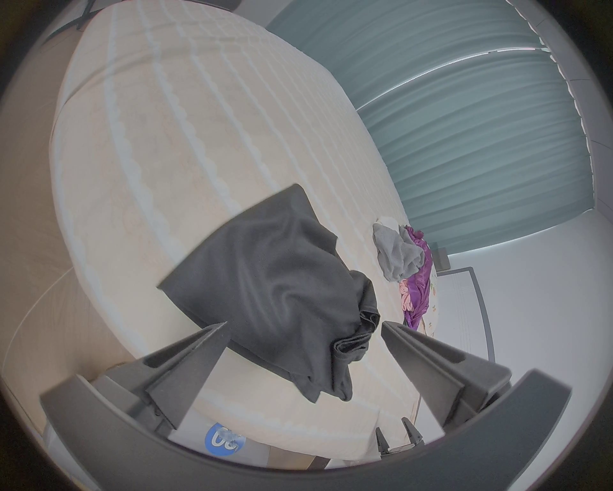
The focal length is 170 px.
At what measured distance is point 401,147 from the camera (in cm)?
120.4

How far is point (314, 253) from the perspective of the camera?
0.200 meters

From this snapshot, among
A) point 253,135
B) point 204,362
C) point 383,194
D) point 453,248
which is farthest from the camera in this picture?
point 453,248

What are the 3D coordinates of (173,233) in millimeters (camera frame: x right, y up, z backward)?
(-116, 11, -121)

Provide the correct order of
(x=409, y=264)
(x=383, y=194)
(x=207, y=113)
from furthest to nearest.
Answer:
1. (x=383, y=194)
2. (x=409, y=264)
3. (x=207, y=113)

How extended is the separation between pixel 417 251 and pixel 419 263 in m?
0.064

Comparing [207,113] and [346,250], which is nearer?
[207,113]

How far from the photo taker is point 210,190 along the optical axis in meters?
0.155

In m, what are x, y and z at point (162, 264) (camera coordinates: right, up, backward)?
(-0.118, -0.015, -0.109)

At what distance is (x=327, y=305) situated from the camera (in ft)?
0.684

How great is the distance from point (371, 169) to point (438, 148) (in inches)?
39.99

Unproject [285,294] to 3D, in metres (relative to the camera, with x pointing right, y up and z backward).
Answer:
(-0.022, -0.053, -0.177)

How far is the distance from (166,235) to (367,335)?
29.6 cm

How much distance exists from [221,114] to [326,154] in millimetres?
255

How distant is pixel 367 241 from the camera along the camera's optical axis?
411mm

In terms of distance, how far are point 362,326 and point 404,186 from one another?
5.089 feet

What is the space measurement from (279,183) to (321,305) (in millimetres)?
177

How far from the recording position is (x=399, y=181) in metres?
1.369

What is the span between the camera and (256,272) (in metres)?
0.161

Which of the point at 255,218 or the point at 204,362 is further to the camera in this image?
the point at 255,218

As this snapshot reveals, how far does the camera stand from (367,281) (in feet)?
0.957

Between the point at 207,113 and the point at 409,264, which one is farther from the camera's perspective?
the point at 409,264

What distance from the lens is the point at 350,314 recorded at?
22.7cm
